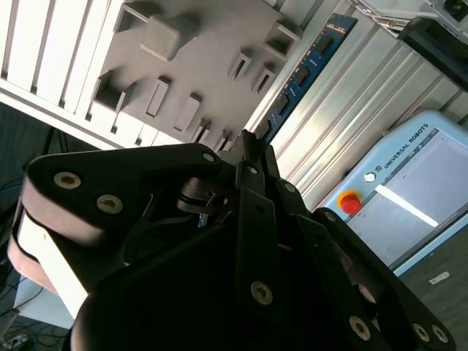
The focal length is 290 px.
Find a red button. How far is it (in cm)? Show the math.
Pixel: (349, 202)
Endpoints: (345, 196), (356, 212)
Span in pixels = sqrt((356 - 345)^2 + (212 - 196)^2) = 19 px
True span: about 2.9 cm
Distance = focal length * true span / span in pixels = 290 * 2.9 / 19 = 44.3 cm
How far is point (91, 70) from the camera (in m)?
0.392
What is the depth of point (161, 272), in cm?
6.7
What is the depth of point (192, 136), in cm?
42.5
